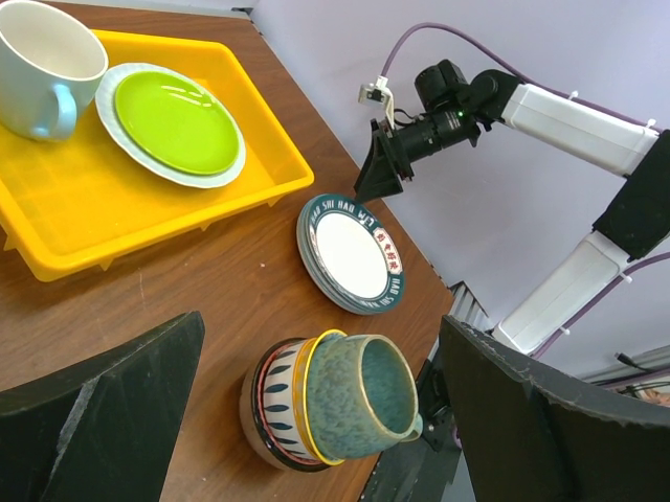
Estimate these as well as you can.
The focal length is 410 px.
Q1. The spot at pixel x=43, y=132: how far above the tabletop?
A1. ~32 millimetres

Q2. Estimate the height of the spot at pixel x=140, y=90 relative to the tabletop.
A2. ~40 millimetres

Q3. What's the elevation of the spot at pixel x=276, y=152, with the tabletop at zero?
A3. ~36 millimetres

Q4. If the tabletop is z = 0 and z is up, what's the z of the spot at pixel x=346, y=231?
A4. ~32 millimetres

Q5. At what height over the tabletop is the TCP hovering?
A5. ~292 millimetres

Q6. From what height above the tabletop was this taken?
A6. ~397 millimetres

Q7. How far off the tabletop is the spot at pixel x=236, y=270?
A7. ~0 millimetres

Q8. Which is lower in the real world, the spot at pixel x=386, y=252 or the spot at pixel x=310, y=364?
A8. the spot at pixel x=386, y=252

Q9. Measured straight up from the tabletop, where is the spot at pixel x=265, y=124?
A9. ~49 millimetres

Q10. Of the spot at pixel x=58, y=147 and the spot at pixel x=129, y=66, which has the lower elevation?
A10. the spot at pixel x=58, y=147

